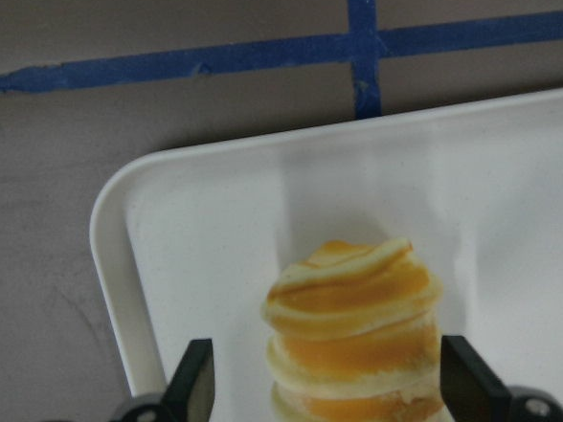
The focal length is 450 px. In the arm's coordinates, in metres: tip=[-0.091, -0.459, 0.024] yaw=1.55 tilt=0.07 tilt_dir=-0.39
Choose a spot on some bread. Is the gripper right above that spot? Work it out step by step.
Bread: at (352, 336)
Spot straight below the gripper: (324, 352)
Gap right in the picture ≈ 0.009 m
Gap up in the picture ≈ 0.013 m
Picture right, in the arm's axes = (cos(yaw), sin(yaw)) = (cos(1.55), sin(1.55)) = (0.021, 1.000)
Picture up, in the arm's axes = (-sin(yaw), cos(yaw)) = (-1.000, 0.021)
Move = gap right × picture right + gap up × picture up = 0.009 × (0.021, 1.000) + 0.013 × (-1.000, 0.021) = (-0.013, 0.009) m
New position = tip + move = (-0.091, -0.459) + (-0.013, 0.009) = (-0.104, -0.450) m
Length of the move = √((-0.013)² + 0.009²) = 0.016 m
Lined up (within 0.02 m)? 0.016 < 0.02, so yes
